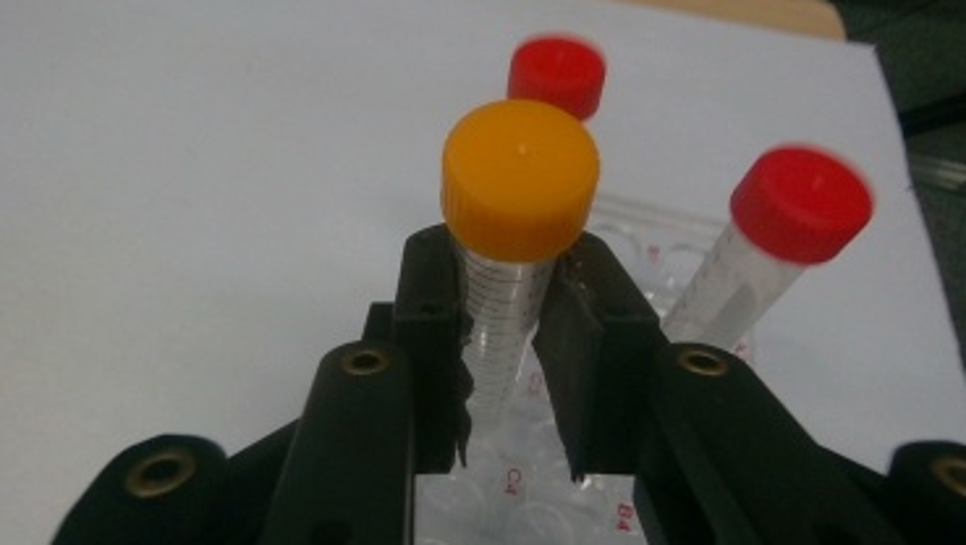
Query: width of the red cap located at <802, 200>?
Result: about 0.8 inches
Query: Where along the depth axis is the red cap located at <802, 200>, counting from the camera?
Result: about 3.9 inches
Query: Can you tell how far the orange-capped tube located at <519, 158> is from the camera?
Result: about 2.4 inches
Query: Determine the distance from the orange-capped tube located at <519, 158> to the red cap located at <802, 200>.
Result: about 2.6 inches
